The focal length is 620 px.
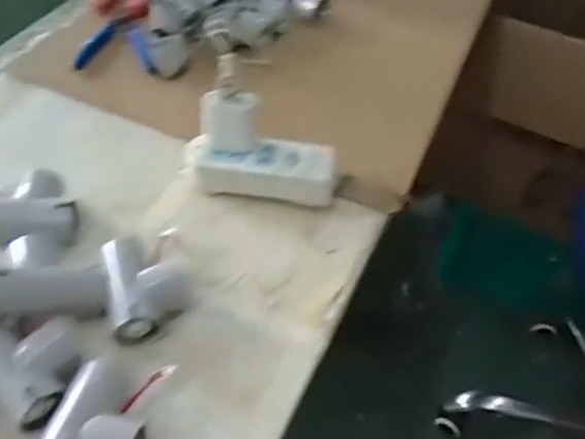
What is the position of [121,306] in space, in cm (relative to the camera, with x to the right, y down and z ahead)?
(-11.5, 5.9, 41.7)

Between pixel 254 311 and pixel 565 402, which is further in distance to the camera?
pixel 565 402

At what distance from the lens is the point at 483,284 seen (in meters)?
1.41

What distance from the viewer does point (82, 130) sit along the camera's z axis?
1.878ft

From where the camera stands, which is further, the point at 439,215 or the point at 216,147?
the point at 439,215

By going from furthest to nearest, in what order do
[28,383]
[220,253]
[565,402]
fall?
[565,402] > [220,253] > [28,383]

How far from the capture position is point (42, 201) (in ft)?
1.53

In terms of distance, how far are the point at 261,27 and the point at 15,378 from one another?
0.44m

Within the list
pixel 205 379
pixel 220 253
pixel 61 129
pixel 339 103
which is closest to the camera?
pixel 205 379

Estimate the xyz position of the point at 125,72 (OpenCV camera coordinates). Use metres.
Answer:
(-0.171, -0.151, 0.634)

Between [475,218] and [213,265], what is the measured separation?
1.04 meters

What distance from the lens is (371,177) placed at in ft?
2.05

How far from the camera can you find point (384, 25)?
740 millimetres

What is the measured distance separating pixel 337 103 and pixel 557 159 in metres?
0.58

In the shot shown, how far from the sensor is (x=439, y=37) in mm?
706

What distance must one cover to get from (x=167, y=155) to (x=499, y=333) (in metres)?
1.06

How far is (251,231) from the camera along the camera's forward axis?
50.7cm

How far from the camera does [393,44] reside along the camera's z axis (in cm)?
72.2

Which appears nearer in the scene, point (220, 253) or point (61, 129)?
point (220, 253)

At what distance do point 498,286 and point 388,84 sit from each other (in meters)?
0.85

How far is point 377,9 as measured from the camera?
0.75 m

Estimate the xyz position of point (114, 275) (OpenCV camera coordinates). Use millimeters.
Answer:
(-127, 40, 439)

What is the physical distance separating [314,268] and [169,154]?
0.18 m
